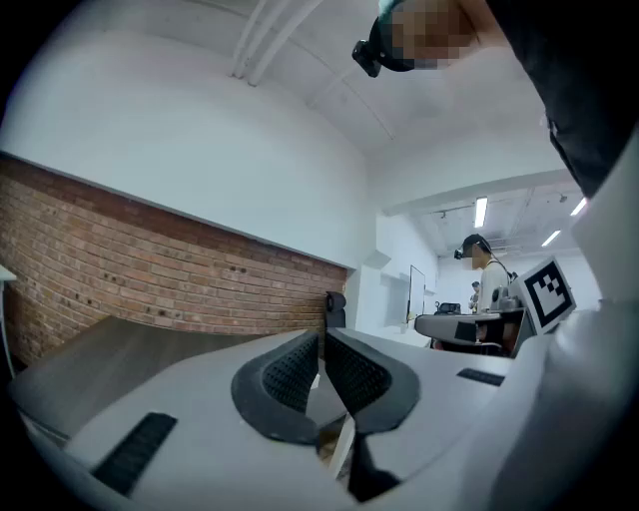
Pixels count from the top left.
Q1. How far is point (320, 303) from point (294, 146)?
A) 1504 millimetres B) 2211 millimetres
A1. A

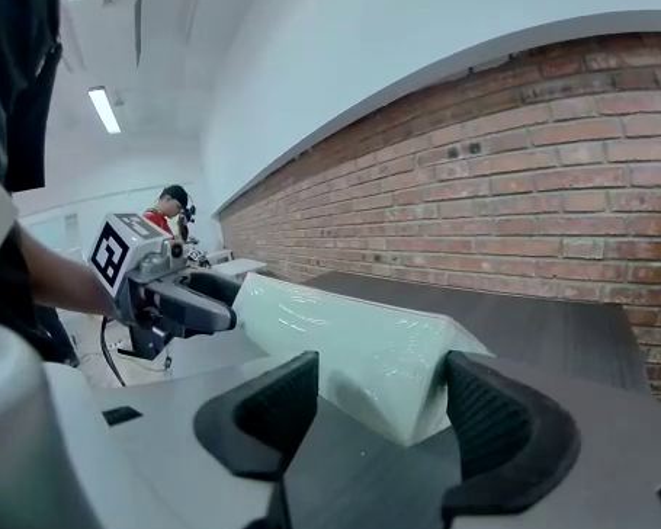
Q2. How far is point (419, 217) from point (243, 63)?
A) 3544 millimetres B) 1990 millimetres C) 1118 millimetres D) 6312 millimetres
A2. B

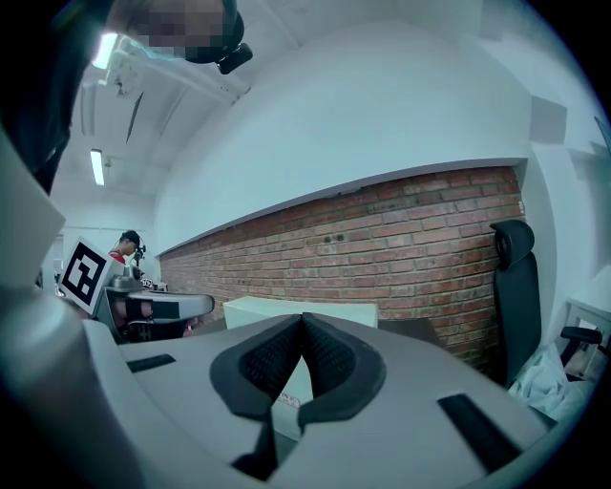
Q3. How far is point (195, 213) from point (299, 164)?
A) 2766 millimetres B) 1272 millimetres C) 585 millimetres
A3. B

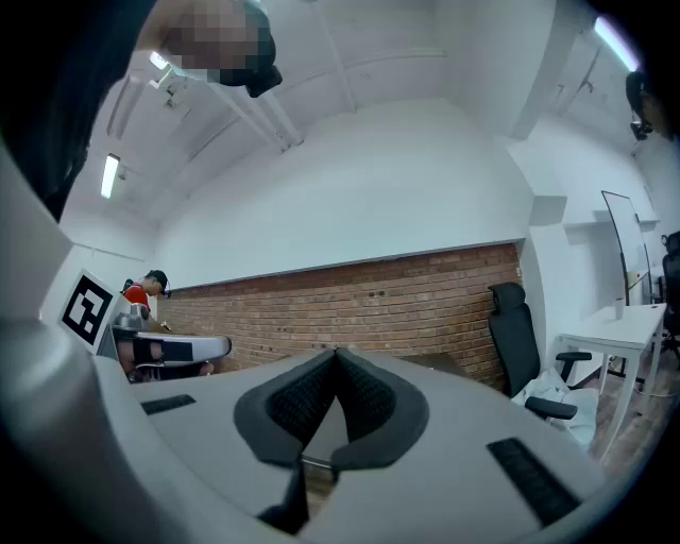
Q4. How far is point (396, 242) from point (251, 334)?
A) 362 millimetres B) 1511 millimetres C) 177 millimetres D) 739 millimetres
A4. B

